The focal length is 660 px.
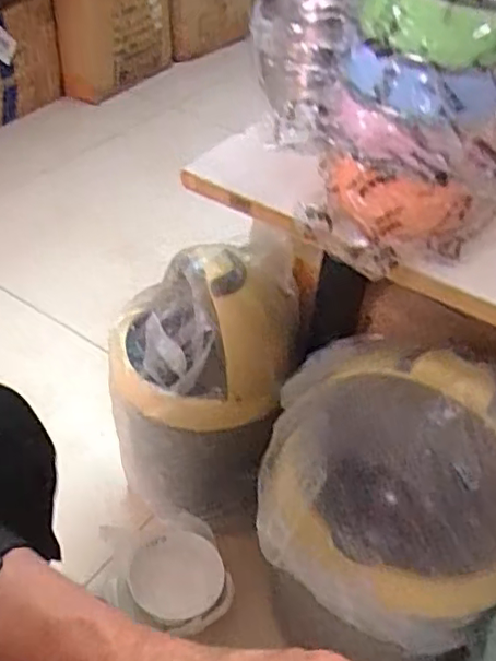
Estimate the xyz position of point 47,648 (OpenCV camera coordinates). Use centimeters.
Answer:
(-8.3, 13.2, 25.9)

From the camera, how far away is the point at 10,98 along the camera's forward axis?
1790 millimetres

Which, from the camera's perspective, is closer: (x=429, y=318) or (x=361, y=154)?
(x=361, y=154)

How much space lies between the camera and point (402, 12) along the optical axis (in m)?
0.408

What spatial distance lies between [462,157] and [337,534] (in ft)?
1.003

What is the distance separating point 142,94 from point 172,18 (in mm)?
420

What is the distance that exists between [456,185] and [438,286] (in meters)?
0.070

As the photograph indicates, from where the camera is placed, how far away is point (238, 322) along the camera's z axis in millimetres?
702

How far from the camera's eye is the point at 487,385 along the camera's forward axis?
0.511m

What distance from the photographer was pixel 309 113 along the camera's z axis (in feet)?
1.613

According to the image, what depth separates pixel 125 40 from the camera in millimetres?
2057

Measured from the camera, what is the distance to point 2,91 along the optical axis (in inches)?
69.89

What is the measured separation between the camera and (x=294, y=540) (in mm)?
581

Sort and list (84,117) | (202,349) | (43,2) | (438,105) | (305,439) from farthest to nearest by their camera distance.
1. (84,117)
2. (43,2)
3. (202,349)
4. (305,439)
5. (438,105)

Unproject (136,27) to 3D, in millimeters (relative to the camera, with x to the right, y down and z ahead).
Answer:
(-330, -877, 1994)

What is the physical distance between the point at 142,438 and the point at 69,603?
492 millimetres

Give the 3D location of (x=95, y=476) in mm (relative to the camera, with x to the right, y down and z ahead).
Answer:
(-236, 228, 994)

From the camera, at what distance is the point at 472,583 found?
1.781 feet

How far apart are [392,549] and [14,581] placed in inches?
13.72

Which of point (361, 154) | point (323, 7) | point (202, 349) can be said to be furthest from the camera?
point (202, 349)

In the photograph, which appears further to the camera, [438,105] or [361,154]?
[361,154]

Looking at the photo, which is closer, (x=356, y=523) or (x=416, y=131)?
(x=416, y=131)

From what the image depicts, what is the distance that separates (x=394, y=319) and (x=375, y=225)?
0.254 meters
